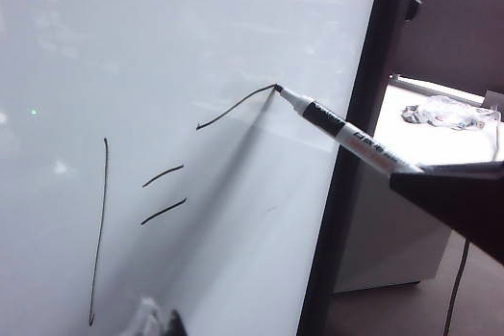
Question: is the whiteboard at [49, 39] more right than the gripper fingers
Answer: No

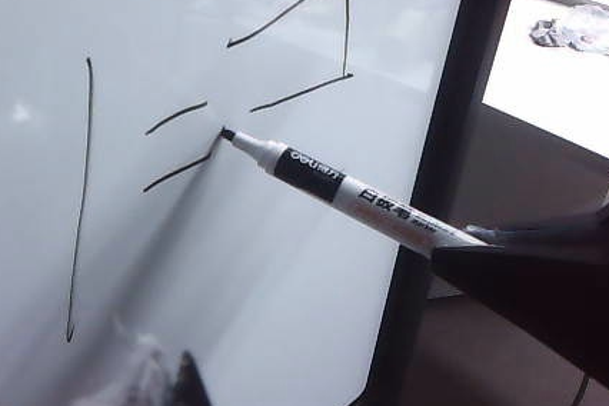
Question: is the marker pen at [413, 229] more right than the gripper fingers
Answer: Yes

